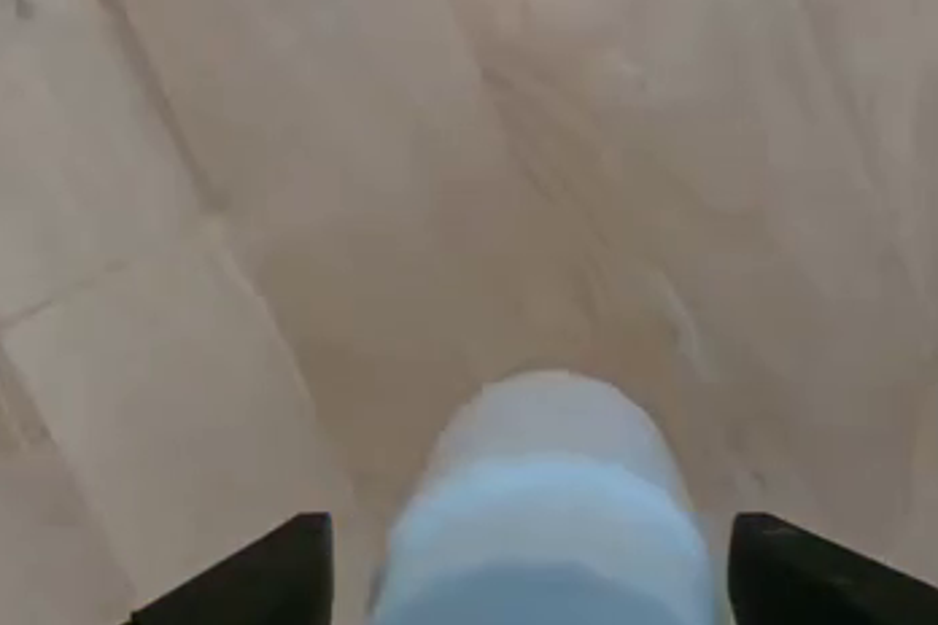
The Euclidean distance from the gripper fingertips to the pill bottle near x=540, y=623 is 2.2 centimeters.
